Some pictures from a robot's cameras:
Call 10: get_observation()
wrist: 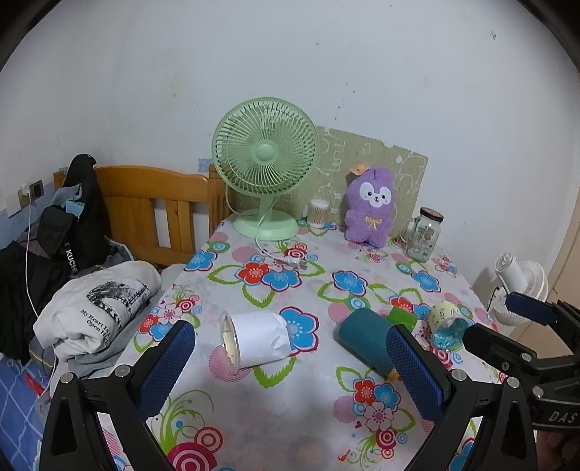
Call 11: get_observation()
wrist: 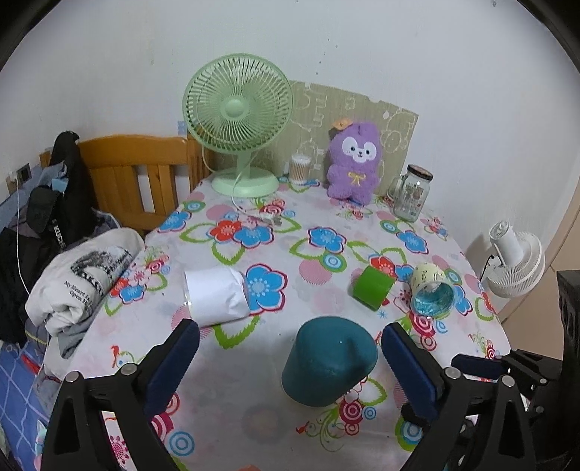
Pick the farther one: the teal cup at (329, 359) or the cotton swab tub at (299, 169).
the cotton swab tub
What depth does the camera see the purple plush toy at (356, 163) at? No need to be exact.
22 inches
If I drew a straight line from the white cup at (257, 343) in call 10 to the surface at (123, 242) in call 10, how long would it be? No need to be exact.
34 inches
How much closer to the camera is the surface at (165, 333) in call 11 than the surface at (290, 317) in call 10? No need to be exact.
4 inches
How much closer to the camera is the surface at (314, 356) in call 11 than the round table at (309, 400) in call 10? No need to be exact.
3 inches
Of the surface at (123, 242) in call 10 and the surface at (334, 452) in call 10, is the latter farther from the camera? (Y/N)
N
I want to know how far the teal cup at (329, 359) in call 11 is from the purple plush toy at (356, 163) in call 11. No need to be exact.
20 inches
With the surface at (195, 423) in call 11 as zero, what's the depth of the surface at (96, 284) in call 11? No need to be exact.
8 inches
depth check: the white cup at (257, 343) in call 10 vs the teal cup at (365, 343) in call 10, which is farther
the teal cup
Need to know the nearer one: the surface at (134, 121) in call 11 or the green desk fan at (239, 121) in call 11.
the green desk fan at (239, 121) in call 11
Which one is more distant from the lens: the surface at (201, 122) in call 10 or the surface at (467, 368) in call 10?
the surface at (201, 122) in call 10
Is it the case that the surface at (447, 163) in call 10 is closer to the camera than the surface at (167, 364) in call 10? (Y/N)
N
